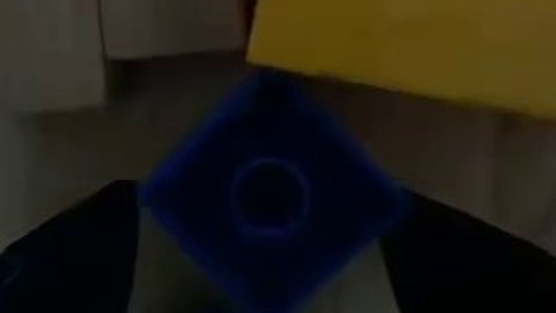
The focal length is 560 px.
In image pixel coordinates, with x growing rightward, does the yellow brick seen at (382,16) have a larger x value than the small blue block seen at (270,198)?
yes
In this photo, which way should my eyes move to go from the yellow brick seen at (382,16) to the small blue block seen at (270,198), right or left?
left
